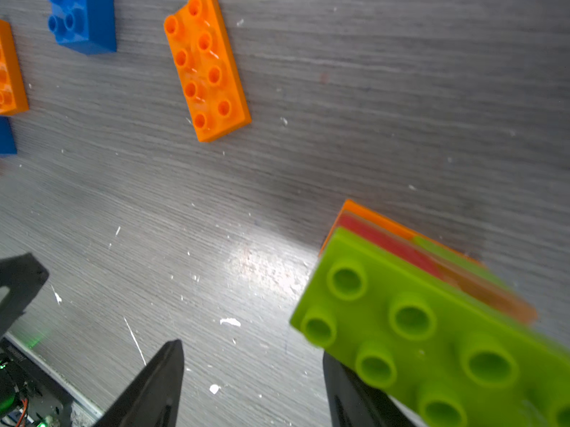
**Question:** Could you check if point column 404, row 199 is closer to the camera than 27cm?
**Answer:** Yep.

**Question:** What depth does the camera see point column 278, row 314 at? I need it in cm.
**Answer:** ~15.3cm.

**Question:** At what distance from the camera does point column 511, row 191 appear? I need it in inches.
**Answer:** ~4.3in.

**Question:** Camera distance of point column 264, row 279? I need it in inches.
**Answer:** ~6.0in.

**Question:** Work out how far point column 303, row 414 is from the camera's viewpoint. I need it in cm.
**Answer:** ~16.2cm.

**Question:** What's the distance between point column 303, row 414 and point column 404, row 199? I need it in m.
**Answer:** ~0.144m.

